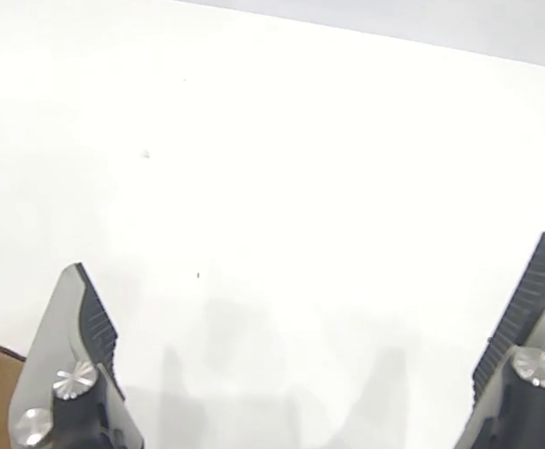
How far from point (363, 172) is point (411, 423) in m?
0.166

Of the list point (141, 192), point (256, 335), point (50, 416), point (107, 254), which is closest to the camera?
point (50, 416)

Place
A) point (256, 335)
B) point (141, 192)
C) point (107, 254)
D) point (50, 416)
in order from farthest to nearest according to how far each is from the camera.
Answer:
1. point (141, 192)
2. point (107, 254)
3. point (256, 335)
4. point (50, 416)

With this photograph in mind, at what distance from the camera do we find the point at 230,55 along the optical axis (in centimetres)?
37.2

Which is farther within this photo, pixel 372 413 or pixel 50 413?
pixel 372 413

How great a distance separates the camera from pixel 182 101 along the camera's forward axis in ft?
1.120

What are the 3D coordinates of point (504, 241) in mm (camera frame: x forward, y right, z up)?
(269, 154, -12)

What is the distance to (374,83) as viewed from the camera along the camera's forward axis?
0.350 m

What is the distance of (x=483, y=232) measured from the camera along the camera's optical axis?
27.3 cm

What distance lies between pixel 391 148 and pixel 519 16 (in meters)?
1.675

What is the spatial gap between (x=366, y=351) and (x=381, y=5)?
5.483 feet

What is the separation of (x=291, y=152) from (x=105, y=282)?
155 millimetres

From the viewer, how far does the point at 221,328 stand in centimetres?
24.1

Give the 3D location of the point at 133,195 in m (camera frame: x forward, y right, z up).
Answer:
(0.293, -0.091, 0.019)

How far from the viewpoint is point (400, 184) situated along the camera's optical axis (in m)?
0.294

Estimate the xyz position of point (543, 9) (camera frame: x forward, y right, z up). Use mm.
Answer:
(1584, 1049, 824)

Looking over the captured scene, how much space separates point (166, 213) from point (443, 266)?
181 millimetres

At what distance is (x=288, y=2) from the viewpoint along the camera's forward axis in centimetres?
161.9

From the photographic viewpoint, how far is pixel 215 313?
24.6 cm

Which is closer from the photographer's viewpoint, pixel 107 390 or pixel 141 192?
pixel 107 390

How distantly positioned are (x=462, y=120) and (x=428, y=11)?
4.937 feet

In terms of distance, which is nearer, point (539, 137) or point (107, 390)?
point (107, 390)

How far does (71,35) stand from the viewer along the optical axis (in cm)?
39.2
